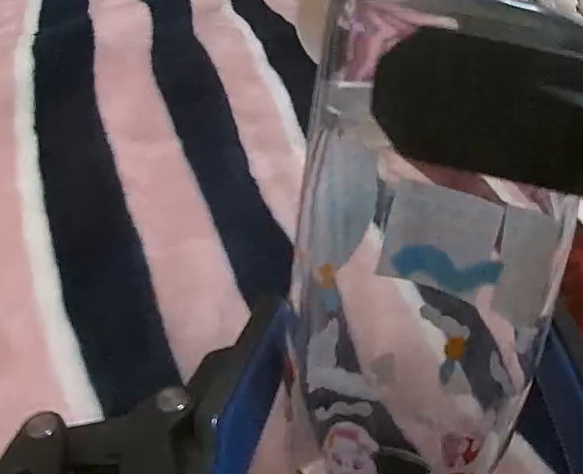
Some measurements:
nearest pick (the spot at <367, 472>, the spot at <428, 185>) ... The spot at <428, 185>.
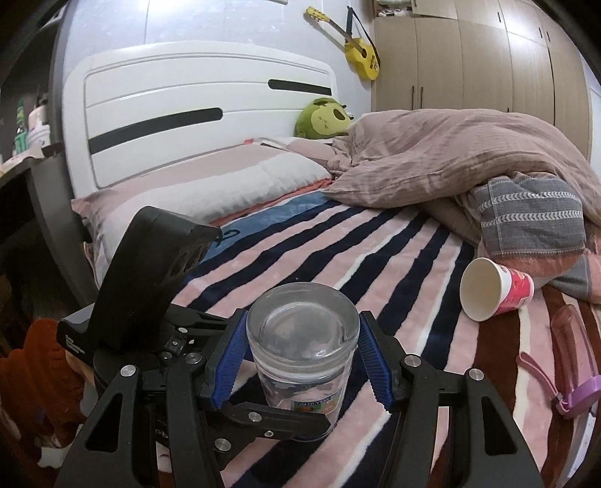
nearest pick (the spot at <280, 223>, the spot at <209, 256>) ... The spot at <209, 256>.
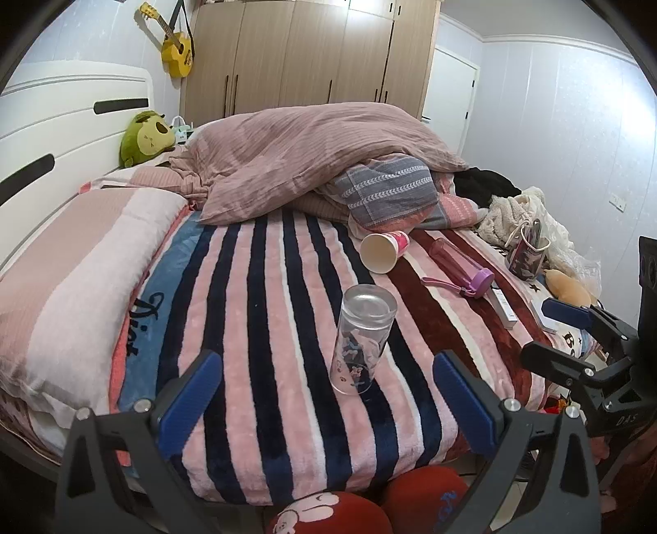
nearest pick (the spot at <472, 179>, the spot at <155, 293>) ... The spot at <155, 293>.
